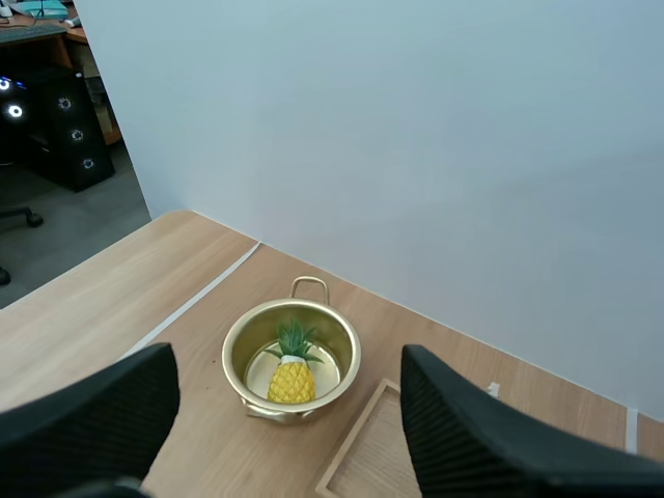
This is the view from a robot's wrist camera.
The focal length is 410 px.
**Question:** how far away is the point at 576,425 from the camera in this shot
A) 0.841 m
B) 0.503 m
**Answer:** B

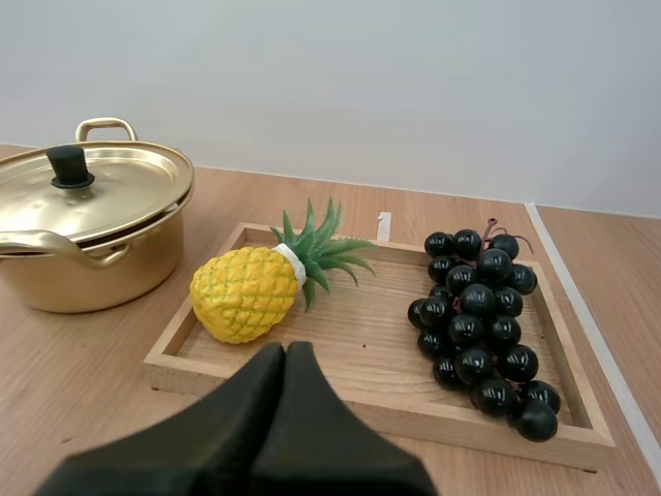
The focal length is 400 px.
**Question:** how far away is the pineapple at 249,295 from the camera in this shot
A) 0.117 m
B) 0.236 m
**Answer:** B

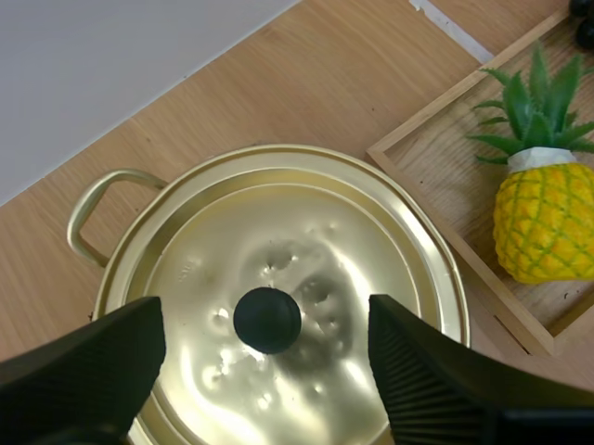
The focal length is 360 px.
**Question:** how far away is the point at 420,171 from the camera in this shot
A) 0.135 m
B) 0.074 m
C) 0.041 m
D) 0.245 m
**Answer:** D

